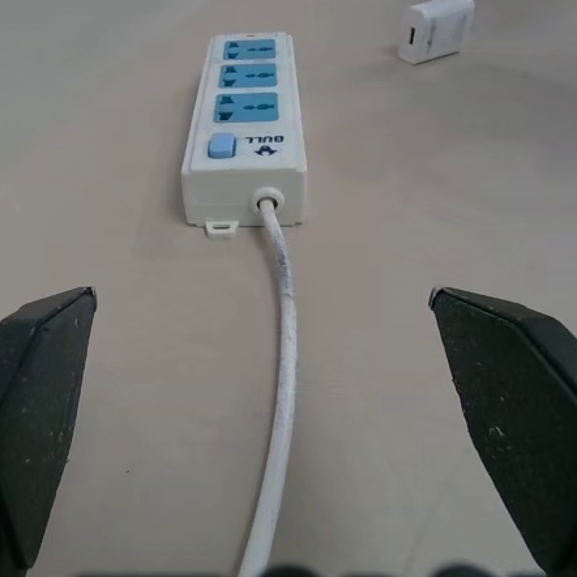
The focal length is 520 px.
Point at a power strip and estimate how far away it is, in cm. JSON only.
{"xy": [246, 149], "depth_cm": 23.7}
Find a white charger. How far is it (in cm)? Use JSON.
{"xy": [435, 25], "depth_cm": 35.3}
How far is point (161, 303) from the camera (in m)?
0.222
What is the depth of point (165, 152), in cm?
31.9
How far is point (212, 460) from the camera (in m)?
0.165
